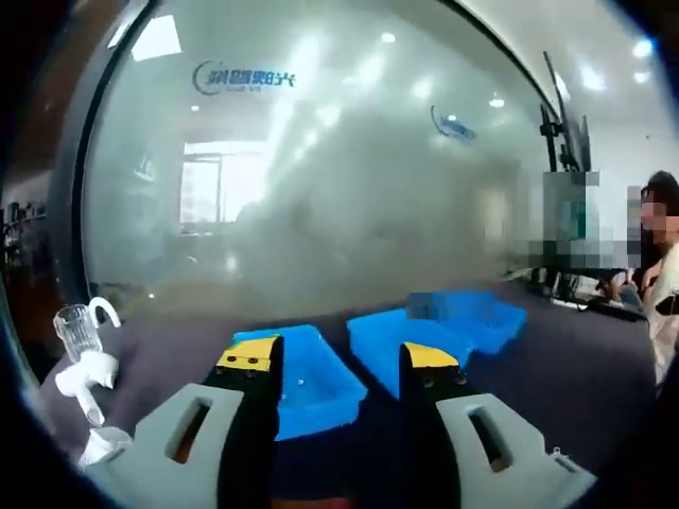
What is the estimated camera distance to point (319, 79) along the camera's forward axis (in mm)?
419

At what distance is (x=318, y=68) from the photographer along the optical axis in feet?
1.354

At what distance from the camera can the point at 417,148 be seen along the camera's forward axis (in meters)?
0.556

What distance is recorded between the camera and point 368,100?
1.565ft

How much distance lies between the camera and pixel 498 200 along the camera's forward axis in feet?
2.516

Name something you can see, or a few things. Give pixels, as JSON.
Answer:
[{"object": "frosted glass wall", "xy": [340, 180]}, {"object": "small glass", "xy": [76, 328]}]

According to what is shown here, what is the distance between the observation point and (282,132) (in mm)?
411

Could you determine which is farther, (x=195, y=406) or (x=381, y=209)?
(x=381, y=209)

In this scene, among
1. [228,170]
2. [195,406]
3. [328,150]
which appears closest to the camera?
[195,406]

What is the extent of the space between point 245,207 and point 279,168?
0.104 m

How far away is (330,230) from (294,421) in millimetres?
383

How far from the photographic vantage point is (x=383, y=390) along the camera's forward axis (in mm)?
239

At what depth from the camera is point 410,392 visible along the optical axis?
7.2 centimetres

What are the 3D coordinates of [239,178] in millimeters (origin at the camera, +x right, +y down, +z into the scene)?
(-208, -131, 393)

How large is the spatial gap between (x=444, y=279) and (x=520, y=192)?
724 mm

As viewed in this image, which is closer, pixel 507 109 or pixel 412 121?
pixel 412 121

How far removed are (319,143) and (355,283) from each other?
329 mm

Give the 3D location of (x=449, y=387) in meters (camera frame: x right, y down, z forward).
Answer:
(0.037, 0.051, 0.063)
